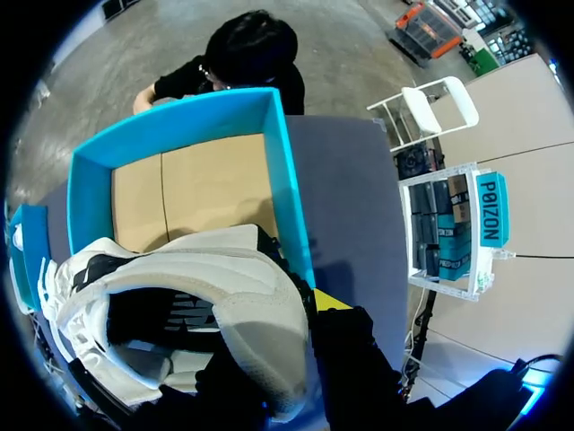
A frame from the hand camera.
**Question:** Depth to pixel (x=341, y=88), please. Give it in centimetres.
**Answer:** 129.8 cm

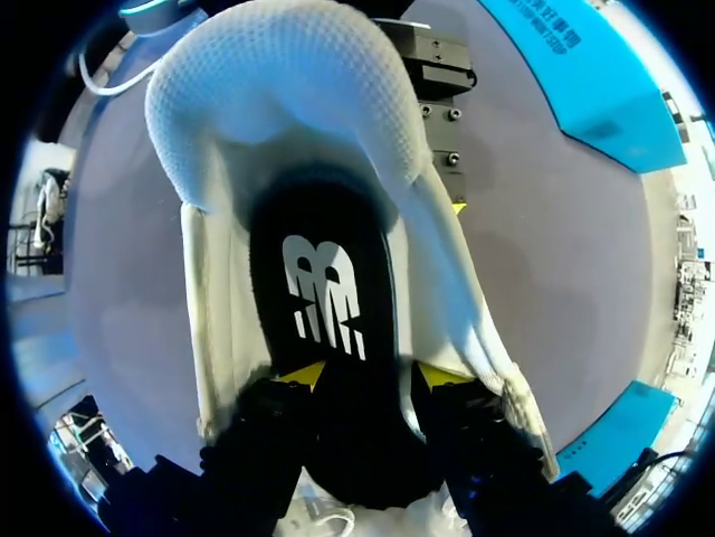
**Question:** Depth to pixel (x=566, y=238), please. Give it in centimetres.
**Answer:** 15.4 cm

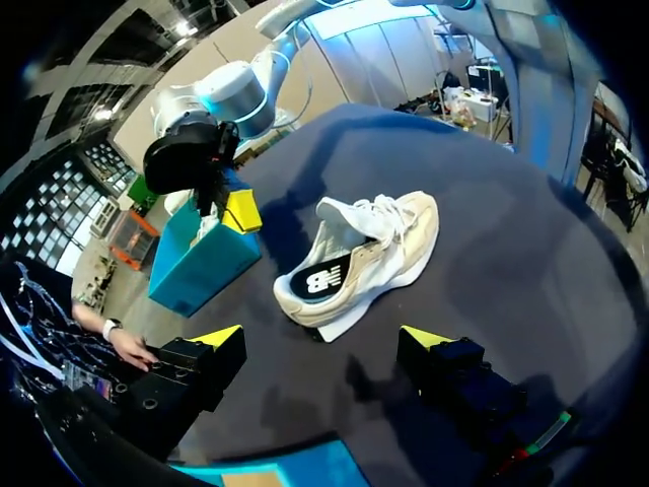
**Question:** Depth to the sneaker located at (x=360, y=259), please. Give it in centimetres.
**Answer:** 24.2 cm

